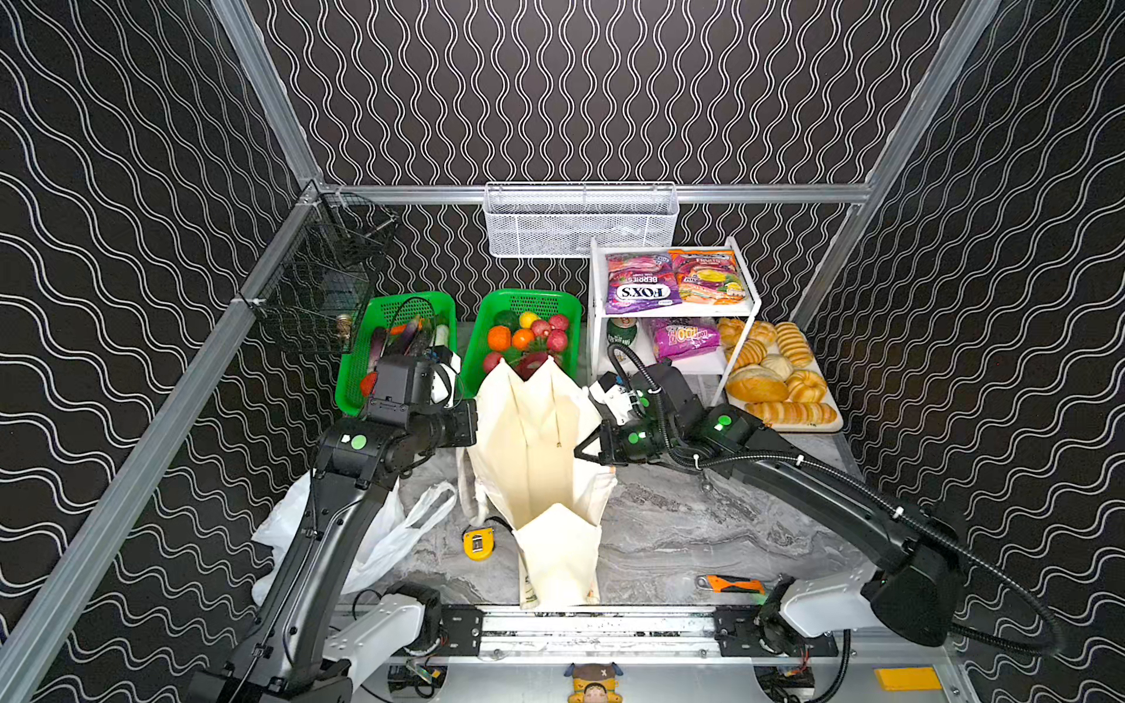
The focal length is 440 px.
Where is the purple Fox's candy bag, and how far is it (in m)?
(633, 281), 0.794 m
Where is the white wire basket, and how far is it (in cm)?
(539, 219), 103.7 cm
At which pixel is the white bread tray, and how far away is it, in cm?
(833, 427), 101.3 cm
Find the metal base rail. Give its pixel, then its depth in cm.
(486, 635), 77.1 cm
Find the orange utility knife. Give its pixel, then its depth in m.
(719, 583), 0.804 m
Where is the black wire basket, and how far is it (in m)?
(314, 292), 0.953 m
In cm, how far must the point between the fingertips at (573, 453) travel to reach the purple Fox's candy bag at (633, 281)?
32.6
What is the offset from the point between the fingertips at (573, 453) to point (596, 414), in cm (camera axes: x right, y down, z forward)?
3.7, -6.5, -0.9
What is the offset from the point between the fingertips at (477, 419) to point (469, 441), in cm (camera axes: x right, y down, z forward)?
1.0, 2.0, -10.7
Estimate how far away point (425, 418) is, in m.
0.566
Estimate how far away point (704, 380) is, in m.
1.099
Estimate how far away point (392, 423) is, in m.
0.506
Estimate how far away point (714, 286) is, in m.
0.790
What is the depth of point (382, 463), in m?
0.452
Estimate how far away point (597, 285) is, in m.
0.800
